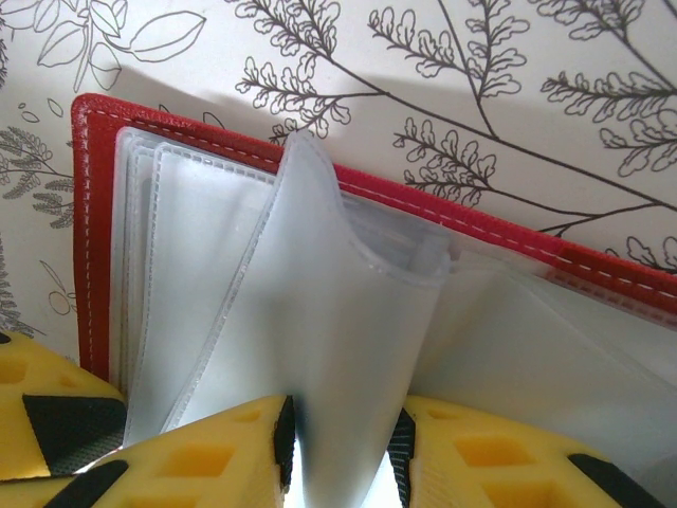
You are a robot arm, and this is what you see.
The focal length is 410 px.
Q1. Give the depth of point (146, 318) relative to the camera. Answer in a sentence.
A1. The scene depth at point (146, 318) is 0.098 metres.

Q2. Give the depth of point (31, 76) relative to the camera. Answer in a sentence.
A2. The scene depth at point (31, 76) is 0.102 metres.

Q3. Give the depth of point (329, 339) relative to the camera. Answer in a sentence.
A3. The scene depth at point (329, 339) is 0.076 metres.

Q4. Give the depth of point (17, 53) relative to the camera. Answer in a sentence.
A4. The scene depth at point (17, 53) is 0.102 metres.

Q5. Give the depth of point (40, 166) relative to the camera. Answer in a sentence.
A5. The scene depth at point (40, 166) is 0.110 metres.

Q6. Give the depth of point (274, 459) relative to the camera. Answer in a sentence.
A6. The scene depth at point (274, 459) is 0.069 metres.

